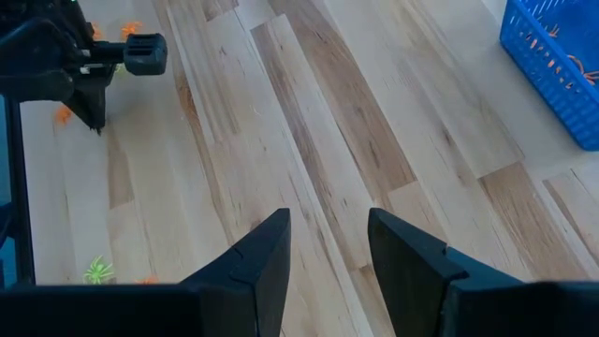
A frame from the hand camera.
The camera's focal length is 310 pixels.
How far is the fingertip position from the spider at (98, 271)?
The spider at (98, 271) lies roughly 31.5 cm from the fingertips.

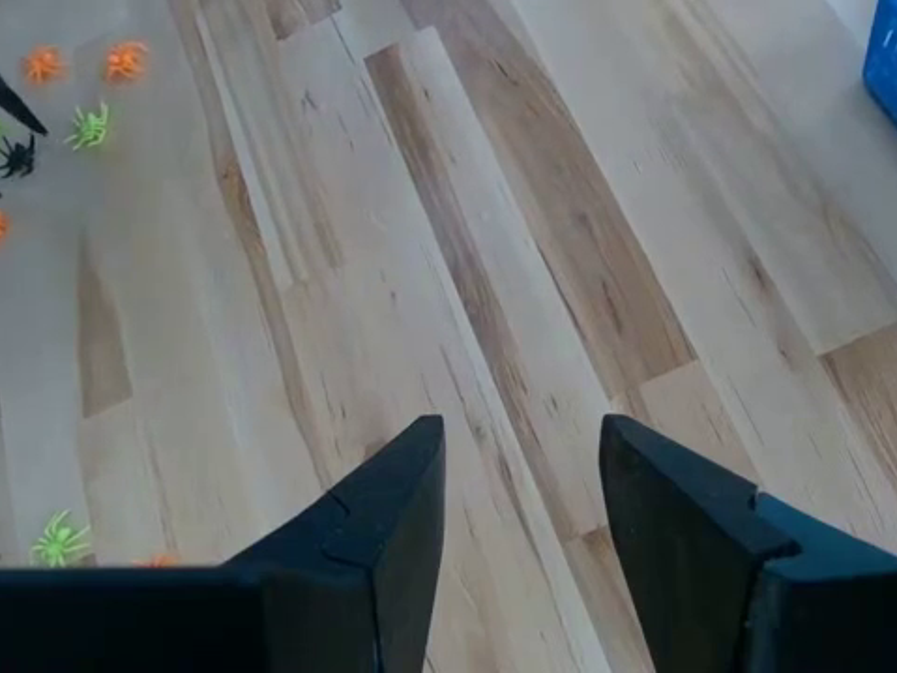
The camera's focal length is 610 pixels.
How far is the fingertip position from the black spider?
The black spider lies roughly 42.7 cm from the fingertips.

